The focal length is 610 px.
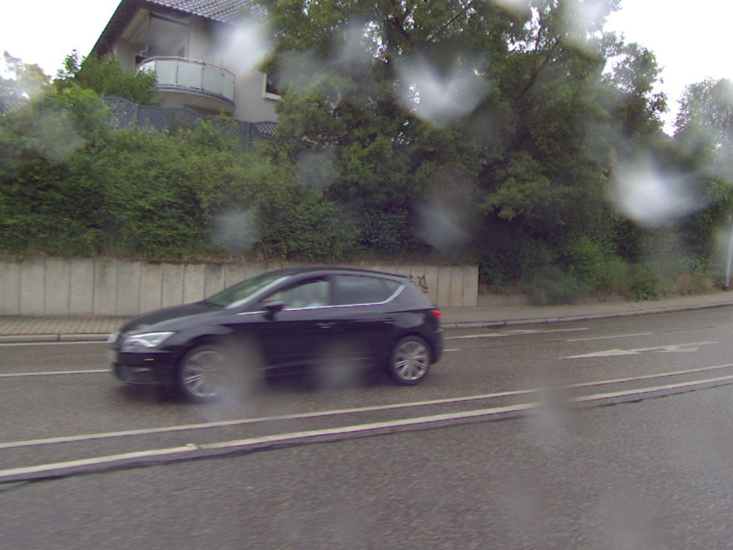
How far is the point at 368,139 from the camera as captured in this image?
58.2ft

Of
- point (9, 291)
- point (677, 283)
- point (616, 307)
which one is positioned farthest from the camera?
point (677, 283)

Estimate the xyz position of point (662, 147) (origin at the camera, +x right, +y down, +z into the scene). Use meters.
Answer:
(13.81, -5.72, 28.91)

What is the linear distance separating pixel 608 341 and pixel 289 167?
866cm

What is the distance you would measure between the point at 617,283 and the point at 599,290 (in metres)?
1.21

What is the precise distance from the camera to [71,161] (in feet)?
44.1

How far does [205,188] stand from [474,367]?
28.5 ft

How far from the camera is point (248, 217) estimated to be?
15158mm

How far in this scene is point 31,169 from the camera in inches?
508

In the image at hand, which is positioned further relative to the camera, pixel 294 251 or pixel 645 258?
pixel 645 258

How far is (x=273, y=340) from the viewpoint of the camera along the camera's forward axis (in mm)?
7023

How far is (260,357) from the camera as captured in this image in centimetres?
686

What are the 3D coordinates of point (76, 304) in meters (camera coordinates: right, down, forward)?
(-6.53, 0.65, 13.63)

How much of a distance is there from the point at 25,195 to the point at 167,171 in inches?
120

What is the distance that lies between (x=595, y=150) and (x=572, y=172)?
2.78 m

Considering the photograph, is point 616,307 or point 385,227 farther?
point 616,307

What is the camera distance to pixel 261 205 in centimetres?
1502

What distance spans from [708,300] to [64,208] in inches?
862

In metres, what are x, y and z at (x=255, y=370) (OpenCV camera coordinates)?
(-1.25, 1.02, 6.86)

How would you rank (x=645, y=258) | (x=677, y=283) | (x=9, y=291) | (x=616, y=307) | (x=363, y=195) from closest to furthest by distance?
(x=9, y=291)
(x=363, y=195)
(x=616, y=307)
(x=645, y=258)
(x=677, y=283)

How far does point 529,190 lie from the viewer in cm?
1722

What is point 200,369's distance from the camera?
6.65 metres

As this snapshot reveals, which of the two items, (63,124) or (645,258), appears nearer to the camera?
(63,124)
